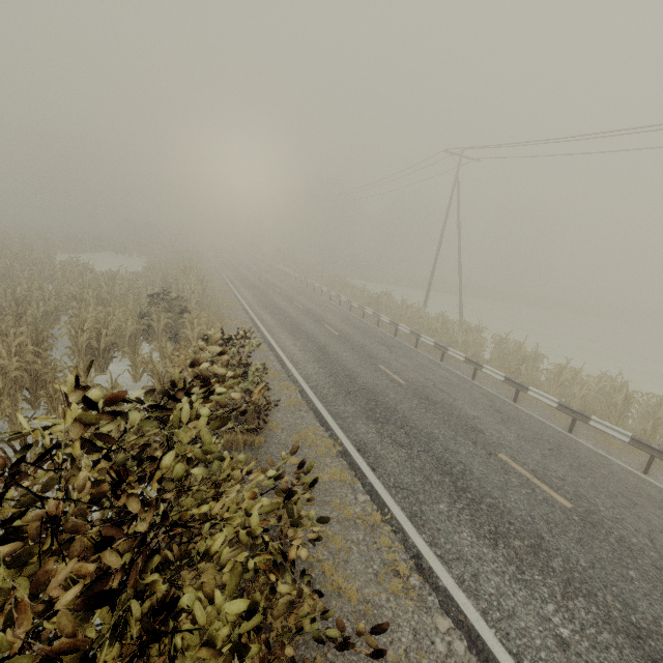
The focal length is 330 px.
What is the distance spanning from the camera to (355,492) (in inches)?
263

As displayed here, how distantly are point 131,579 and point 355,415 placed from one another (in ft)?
24.6

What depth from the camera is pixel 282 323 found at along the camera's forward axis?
17.7 metres

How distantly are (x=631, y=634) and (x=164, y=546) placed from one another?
6261 millimetres

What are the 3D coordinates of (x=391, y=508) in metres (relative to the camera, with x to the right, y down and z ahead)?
(1.12, 3.33, 6.25)

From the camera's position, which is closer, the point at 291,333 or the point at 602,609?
the point at 602,609

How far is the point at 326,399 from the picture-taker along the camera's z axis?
10086 millimetres

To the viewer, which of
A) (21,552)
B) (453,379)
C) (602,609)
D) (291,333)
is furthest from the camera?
(291,333)

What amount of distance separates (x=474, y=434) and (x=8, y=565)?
9419 mm

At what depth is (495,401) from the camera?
11.8 meters

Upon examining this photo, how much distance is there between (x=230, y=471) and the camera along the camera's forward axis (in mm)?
3273

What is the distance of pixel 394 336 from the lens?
19250mm

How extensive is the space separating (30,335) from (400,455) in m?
9.55

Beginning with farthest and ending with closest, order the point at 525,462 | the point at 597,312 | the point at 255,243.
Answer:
the point at 255,243, the point at 597,312, the point at 525,462

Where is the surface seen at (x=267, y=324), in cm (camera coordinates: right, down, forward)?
(-331, -35, 1722)

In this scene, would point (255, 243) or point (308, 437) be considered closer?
point (308, 437)

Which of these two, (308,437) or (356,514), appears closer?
(356,514)

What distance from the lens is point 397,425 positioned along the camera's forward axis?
9062mm

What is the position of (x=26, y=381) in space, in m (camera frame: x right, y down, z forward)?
(-7.27, 1.20, 7.90)

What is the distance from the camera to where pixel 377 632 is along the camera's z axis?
2668 mm

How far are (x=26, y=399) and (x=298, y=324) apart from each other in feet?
37.7
